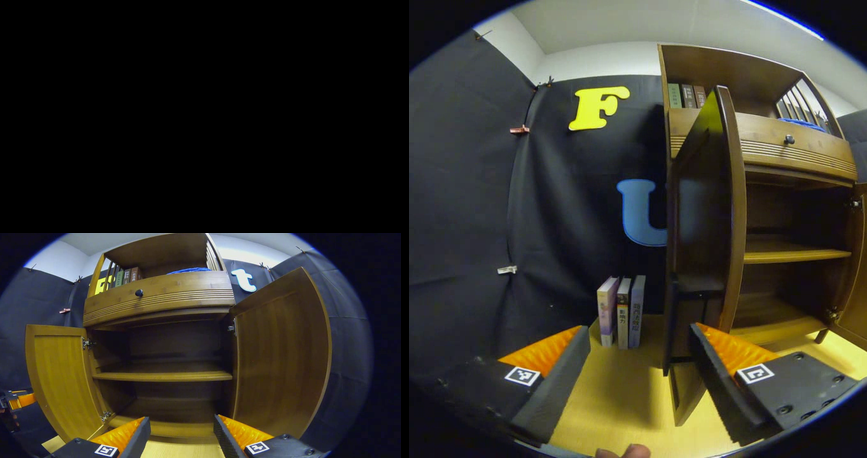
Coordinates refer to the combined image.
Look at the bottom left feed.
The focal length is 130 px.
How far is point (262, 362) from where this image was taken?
9.4 centimetres

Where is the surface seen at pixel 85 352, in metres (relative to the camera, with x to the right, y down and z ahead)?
(-0.170, 0.006, 0.139)

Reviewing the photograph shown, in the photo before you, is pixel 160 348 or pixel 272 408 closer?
pixel 272 408

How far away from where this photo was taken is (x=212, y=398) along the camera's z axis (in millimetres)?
296

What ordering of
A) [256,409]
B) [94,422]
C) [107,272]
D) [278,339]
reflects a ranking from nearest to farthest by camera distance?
[278,339] → [256,409] → [94,422] → [107,272]

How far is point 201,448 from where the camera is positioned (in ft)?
0.511

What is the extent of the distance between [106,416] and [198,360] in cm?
22.7

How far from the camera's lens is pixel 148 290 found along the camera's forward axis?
0.143m

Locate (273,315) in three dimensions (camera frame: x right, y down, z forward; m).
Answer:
(0.049, -0.024, 0.075)

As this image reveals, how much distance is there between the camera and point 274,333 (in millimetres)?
77

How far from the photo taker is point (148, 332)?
0.284 meters

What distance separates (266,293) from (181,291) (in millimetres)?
100

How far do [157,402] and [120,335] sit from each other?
7.94 inches

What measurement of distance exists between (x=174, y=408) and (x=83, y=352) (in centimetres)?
22.0

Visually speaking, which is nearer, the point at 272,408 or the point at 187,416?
the point at 272,408

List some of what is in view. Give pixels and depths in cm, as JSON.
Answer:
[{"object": "cabinet", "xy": [161, 295], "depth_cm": 14.2}]

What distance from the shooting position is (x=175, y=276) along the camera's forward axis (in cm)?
14.5

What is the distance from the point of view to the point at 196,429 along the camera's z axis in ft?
0.581
